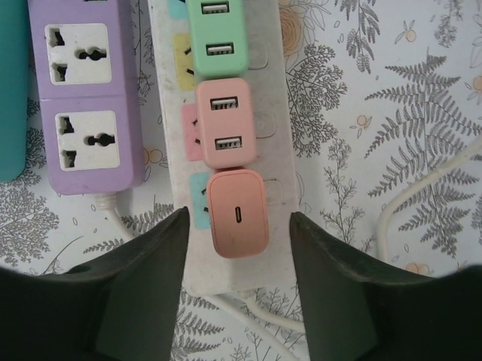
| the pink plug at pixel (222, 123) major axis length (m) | 0.04 |
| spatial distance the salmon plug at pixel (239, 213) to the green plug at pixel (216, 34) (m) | 0.08 |
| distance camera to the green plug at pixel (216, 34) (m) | 0.13 |
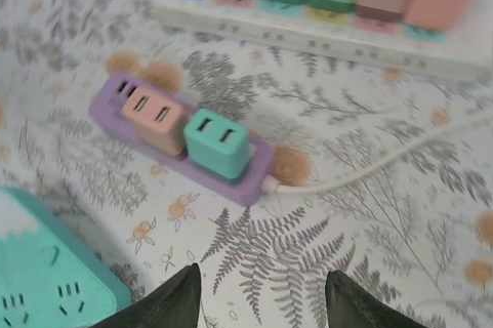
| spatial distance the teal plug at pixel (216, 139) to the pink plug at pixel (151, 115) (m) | 0.05 |
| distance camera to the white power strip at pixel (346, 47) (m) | 0.35 |
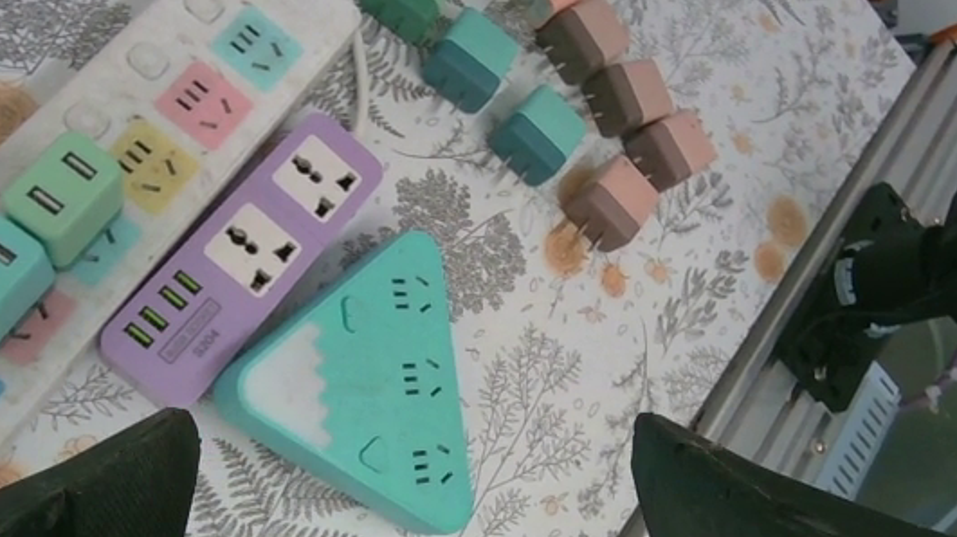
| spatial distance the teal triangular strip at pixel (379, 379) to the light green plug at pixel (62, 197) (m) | 0.15 |
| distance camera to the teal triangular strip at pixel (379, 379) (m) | 0.33 |
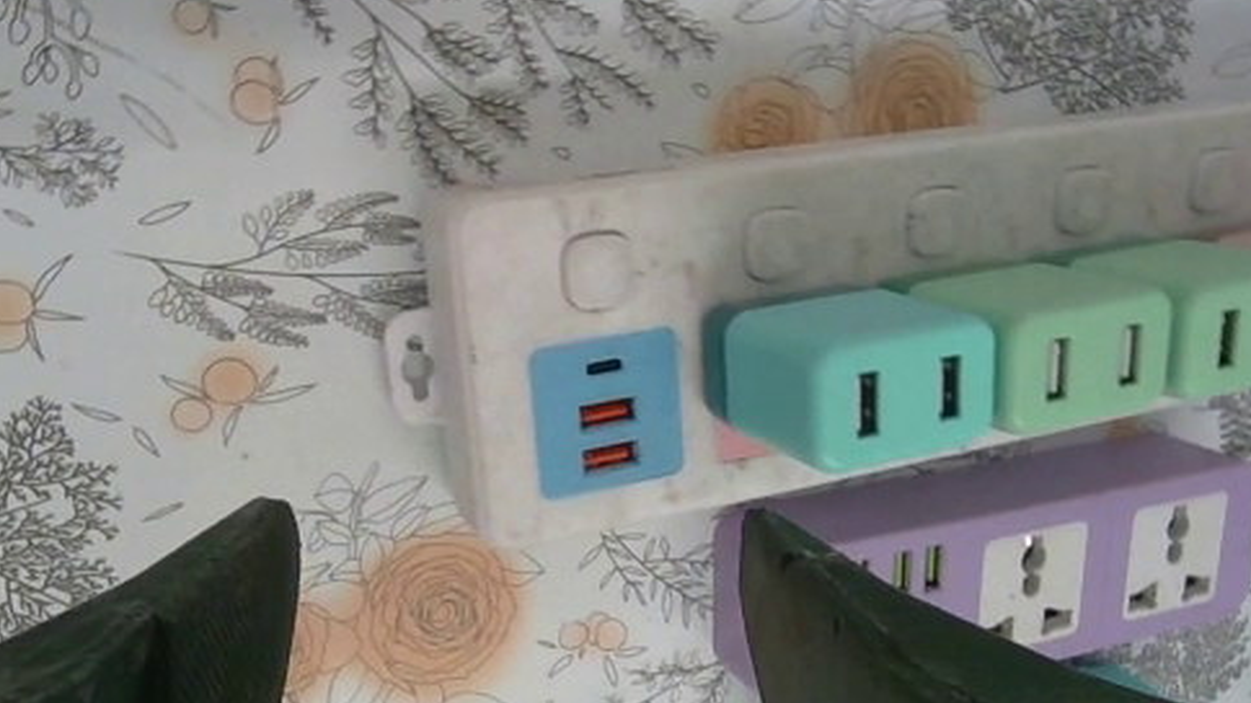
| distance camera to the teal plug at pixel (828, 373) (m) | 0.18 |
